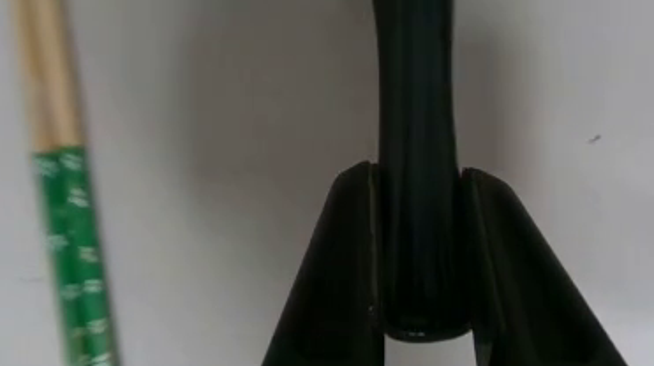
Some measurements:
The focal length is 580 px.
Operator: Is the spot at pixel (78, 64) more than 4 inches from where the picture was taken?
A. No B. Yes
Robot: B
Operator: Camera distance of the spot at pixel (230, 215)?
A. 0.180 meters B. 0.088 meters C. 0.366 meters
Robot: A
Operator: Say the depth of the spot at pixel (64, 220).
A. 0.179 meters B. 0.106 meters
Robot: A
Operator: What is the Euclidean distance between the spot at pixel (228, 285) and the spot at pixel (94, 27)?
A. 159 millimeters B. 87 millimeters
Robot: B
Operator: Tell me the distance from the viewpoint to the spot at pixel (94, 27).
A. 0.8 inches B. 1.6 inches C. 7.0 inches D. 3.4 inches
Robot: C
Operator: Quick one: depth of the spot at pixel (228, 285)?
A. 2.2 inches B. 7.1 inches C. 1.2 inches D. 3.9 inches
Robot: B
